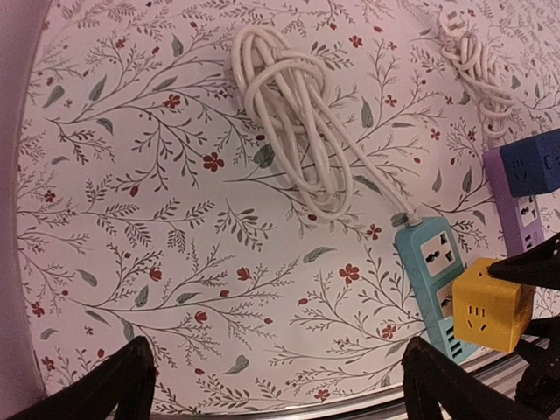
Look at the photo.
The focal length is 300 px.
**Question:** Told to pick the object farther left in the photo, which should the robot choose: the purple power strip near [520, 216] or the teal power strip near [426, 245]? Answer in JSON.
**Answer:** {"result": "the teal power strip"}

**Question:** To set a sponge in the opposite half of the image from the teal power strip near [426, 245], should the robot put it in the right or left half? Answer in JSON.
**Answer:** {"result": "left"}

**Question:** If a plan requires the purple power strip near [520, 216] to be right of the gripper in the camera view, is that requirement met? Answer in JSON.
**Answer:** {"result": "yes"}

**Question:** To bring the camera into contact with one of the yellow socket cube near [493, 308] or the purple power strip near [520, 216], which needs less travel? Answer in JSON.
**Answer:** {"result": "the yellow socket cube"}

